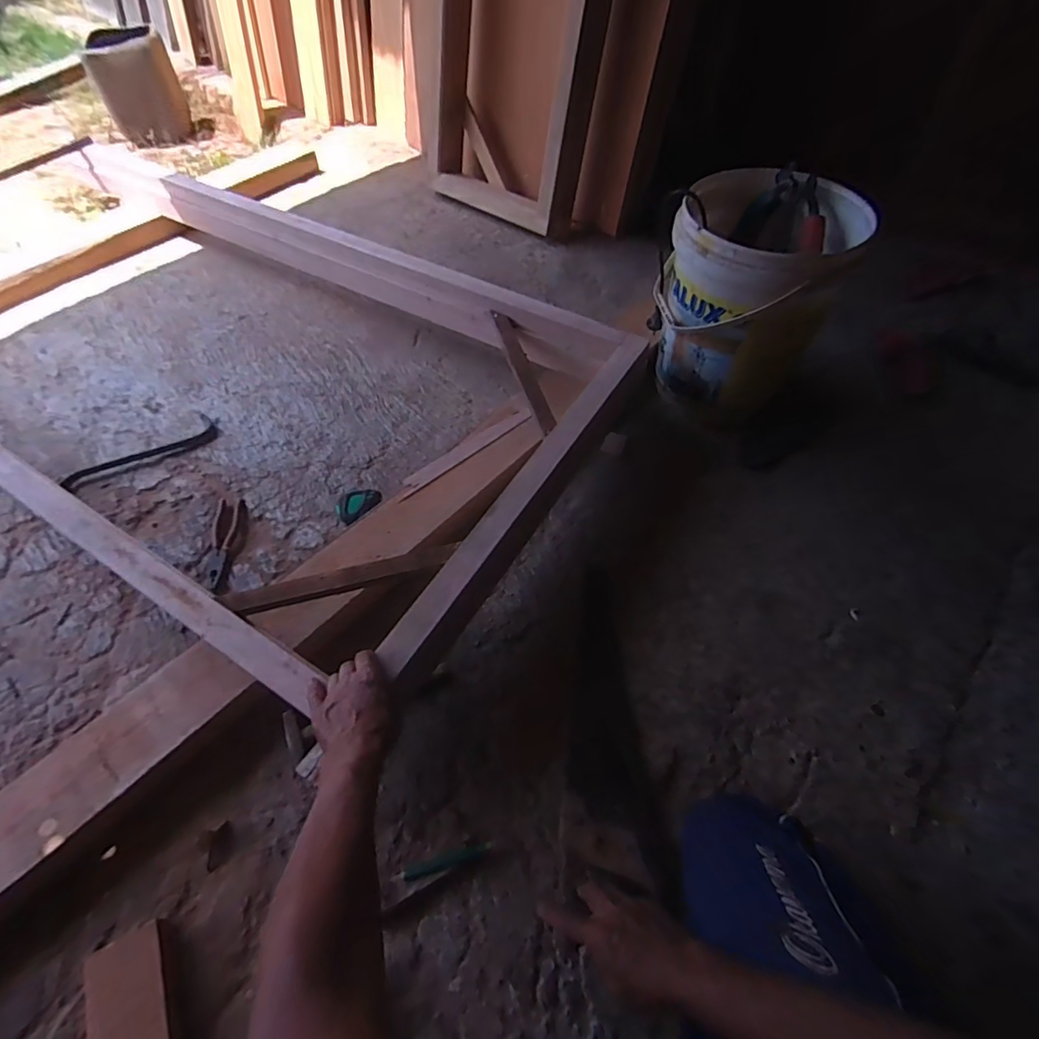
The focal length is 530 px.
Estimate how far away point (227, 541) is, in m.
0.94
